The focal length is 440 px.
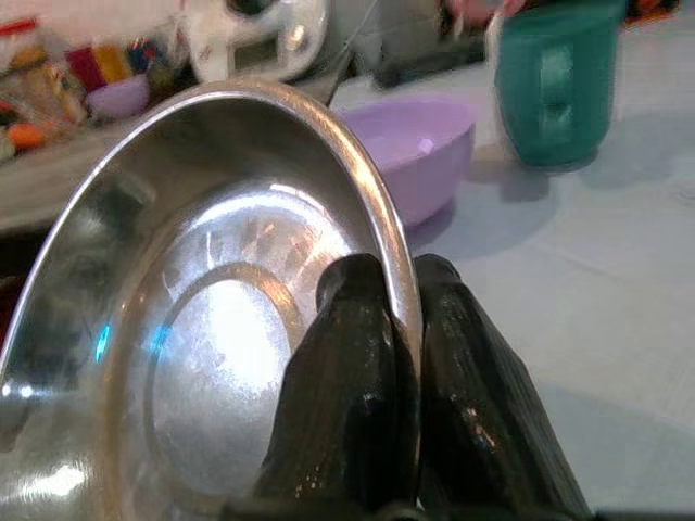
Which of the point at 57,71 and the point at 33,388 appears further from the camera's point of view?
the point at 57,71

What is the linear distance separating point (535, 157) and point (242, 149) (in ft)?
0.729

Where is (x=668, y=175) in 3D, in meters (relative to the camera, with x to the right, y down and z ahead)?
(0.196, -0.048, 0.270)

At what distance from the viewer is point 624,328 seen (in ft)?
0.588

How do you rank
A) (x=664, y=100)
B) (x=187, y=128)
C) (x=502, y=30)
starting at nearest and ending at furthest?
(x=187, y=128) < (x=502, y=30) < (x=664, y=100)

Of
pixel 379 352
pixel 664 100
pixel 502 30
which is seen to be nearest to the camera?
pixel 379 352

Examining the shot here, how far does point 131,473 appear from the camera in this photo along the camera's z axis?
0.494ft

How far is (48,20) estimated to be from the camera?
1081 mm

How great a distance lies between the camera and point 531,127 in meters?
0.277

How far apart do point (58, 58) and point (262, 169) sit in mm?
1257

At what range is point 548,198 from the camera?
10.92 inches

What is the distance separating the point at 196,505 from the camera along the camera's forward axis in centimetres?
13.1

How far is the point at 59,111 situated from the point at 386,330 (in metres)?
1.095

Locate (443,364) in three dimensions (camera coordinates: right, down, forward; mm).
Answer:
(14, 16, 63)

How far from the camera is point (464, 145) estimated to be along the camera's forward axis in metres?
0.234

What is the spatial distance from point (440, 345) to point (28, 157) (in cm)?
107.2

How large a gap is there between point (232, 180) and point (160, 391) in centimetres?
7.8

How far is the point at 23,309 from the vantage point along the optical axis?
152 millimetres

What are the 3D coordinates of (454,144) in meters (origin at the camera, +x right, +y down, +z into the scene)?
(0.054, -0.055, 0.225)

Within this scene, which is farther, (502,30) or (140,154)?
(502,30)

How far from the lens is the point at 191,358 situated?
15.0 centimetres

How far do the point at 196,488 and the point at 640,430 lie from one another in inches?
5.66

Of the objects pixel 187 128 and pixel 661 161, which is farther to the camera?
pixel 661 161
